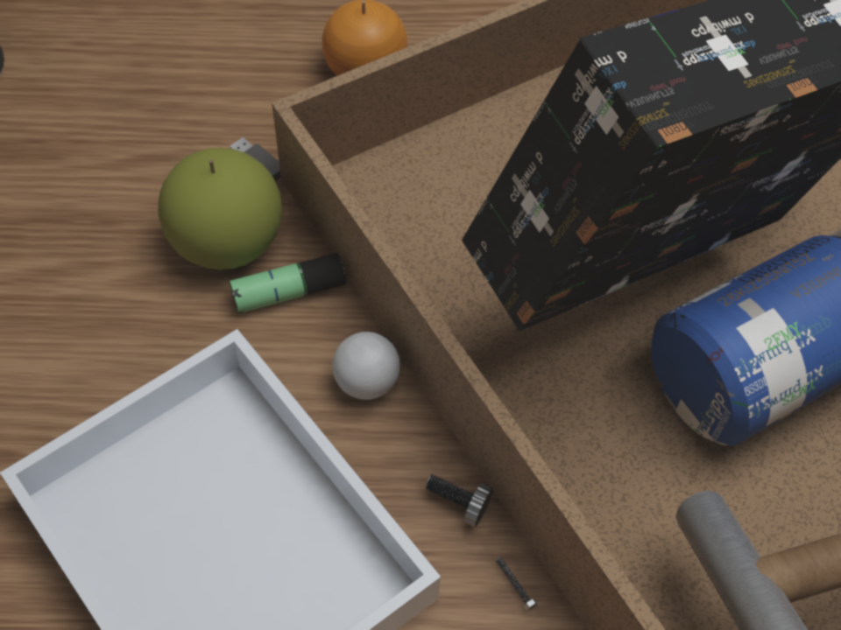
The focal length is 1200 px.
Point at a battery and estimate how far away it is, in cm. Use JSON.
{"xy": [287, 283], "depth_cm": 74.0}
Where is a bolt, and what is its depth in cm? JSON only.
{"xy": [516, 584], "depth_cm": 65.0}
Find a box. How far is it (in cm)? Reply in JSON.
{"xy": [662, 150], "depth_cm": 50.6}
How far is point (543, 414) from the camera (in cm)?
71.1
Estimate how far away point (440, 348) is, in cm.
65.9
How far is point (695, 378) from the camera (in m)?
0.668
